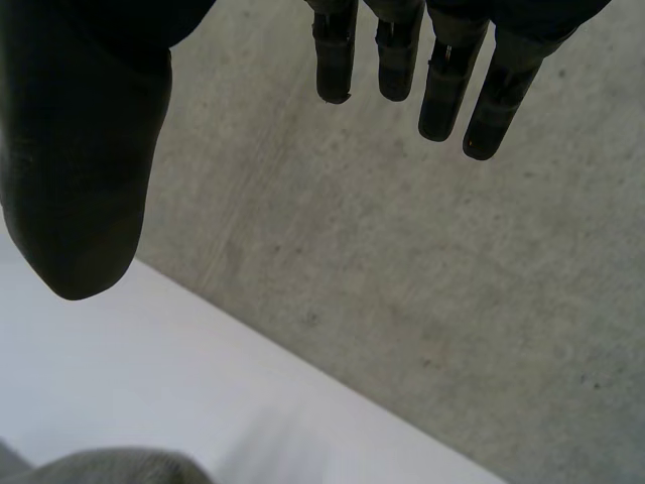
Input: Please give distance of the surface at x=291, y=157 from the surface at x=629, y=460. Answer in cm. Tell me briefly.
Output: Straight line: 70.9cm.
Input: Estimate the distance between the camera and the surface at x=464, y=373. Answer in cm. Tell me briefly.
Output: About 64.5cm from the camera.
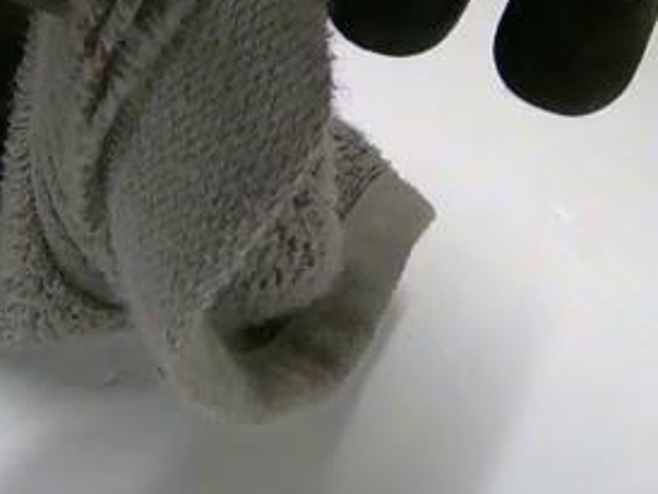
Input: Please give distance of the surface at x=546, y=432 from the surface at x=87, y=428. Answer in cm. Tell me briefly.
Output: Straight line: 13.1cm.
Input: Estimate the distance between the camera and the surface at x=546, y=432. Answer in cm. Tell me briefly.
Output: About 27.8cm from the camera.
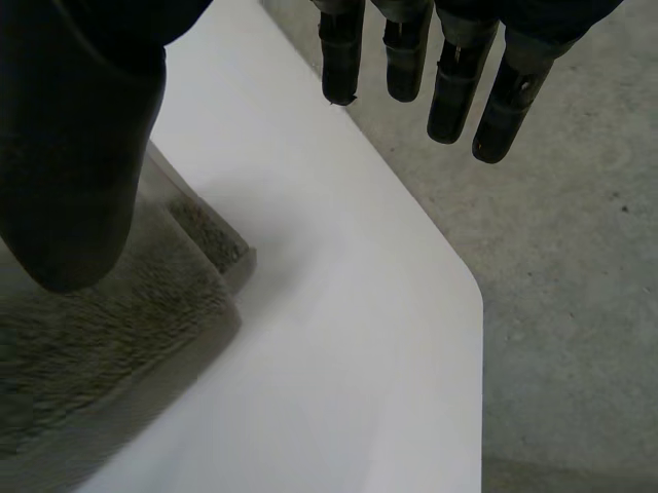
Input: Please give distance of the surface at x=495, y=304 from the surface at x=16, y=445. Answer in cm. Tell me briefly.
Output: Straight line: 61.9cm.
Input: Estimate the distance between the camera and the surface at x=16, y=445. Answer in cm. Tell me briefly.
Output: About 13.6cm from the camera.
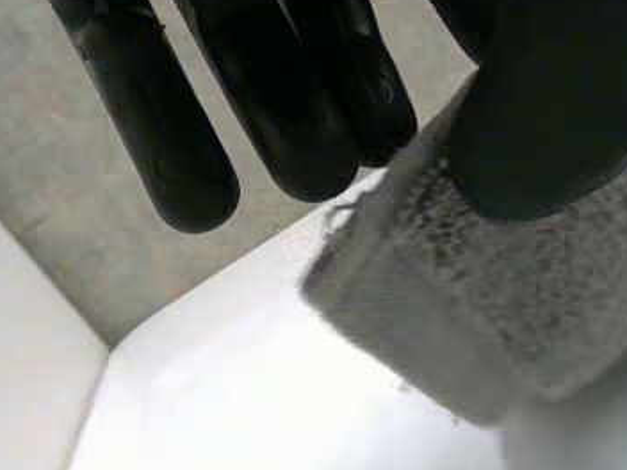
Input: Please give distance of the surface at x=65, y=180 from the surface at x=157, y=278. Answer in cm. Tell me briefly.
Output: Straight line: 12.7cm.
Input: Estimate the distance between the camera and the surface at x=423, y=64. Answer in cm. Tell me briefly.
Output: About 67.7cm from the camera.
